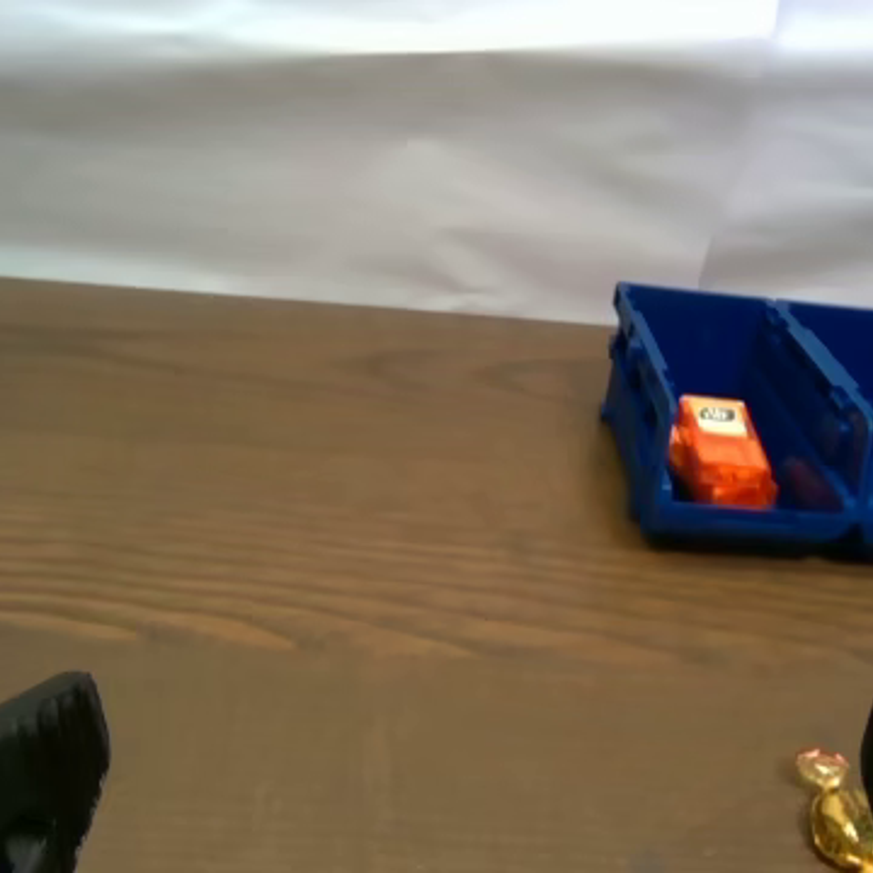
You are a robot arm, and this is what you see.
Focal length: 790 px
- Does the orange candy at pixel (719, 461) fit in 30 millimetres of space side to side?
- no
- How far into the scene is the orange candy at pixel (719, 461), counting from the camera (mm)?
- 388 millimetres
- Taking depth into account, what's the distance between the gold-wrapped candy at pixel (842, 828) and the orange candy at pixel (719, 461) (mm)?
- 173 millimetres
